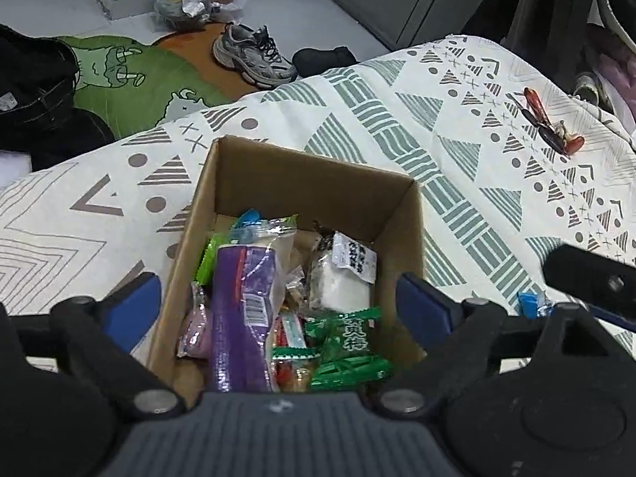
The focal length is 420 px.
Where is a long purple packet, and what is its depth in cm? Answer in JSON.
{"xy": [245, 268], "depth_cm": 27.0}
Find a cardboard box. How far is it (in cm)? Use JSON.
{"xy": [371, 204], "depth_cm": 32.4}
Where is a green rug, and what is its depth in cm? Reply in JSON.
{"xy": [135, 85], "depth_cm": 107.2}
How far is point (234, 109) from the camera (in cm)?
44.3
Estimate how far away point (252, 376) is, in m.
0.234
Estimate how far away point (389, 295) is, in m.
0.292
